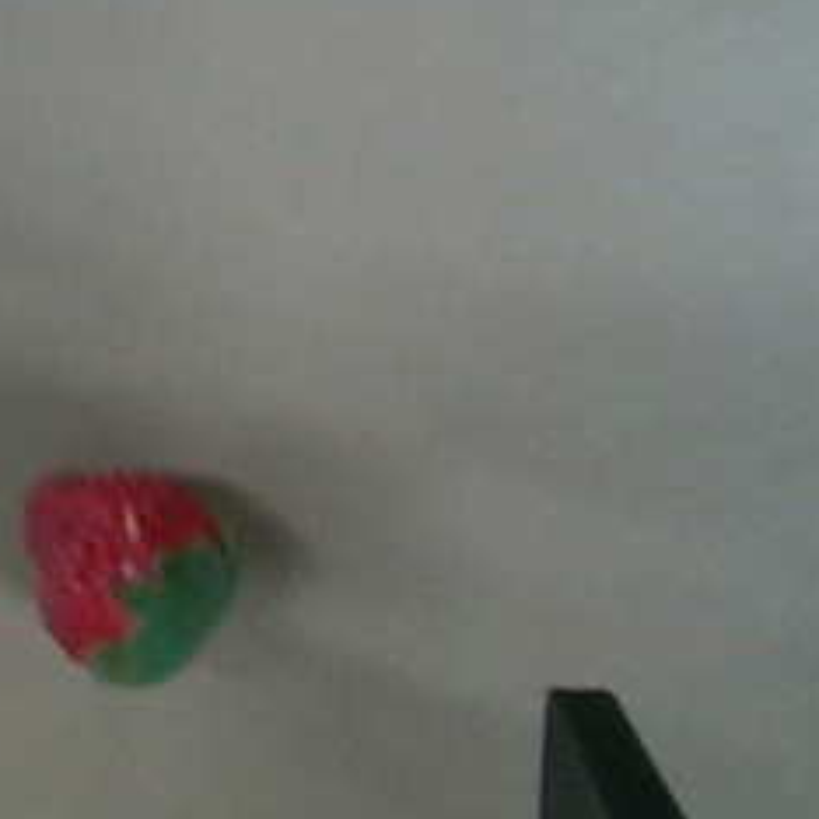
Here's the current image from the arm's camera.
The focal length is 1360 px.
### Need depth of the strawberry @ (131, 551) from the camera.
About 20.0 cm.

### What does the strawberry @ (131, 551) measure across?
Best guess: 3.1 cm.

